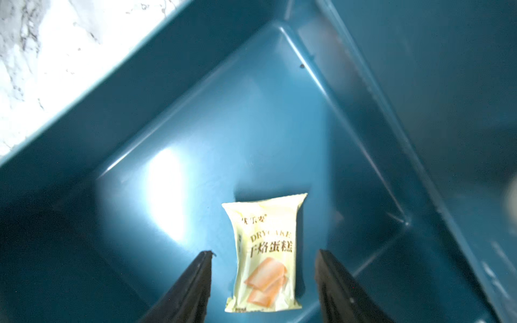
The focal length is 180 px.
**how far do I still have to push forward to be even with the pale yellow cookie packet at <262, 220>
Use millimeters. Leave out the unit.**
34

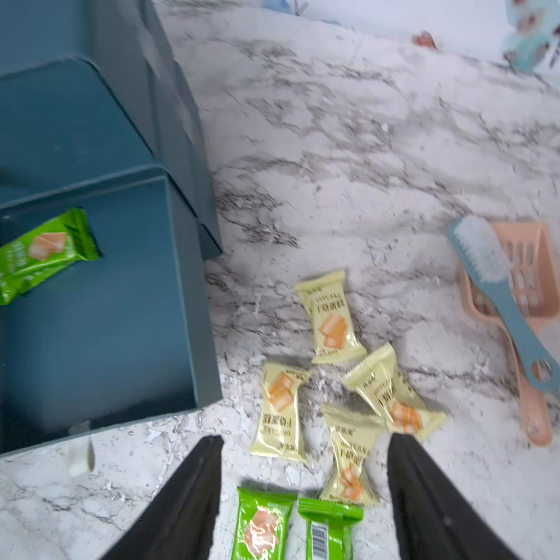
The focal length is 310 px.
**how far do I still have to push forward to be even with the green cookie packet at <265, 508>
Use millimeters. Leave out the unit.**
93

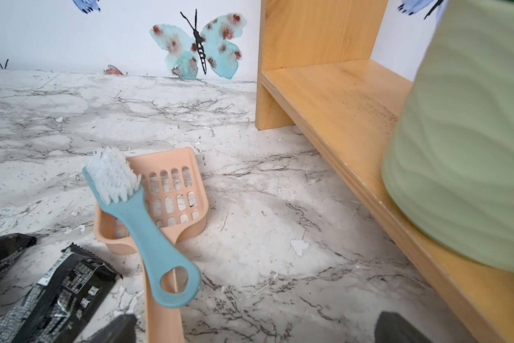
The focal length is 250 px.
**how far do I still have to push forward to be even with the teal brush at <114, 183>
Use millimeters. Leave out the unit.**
119

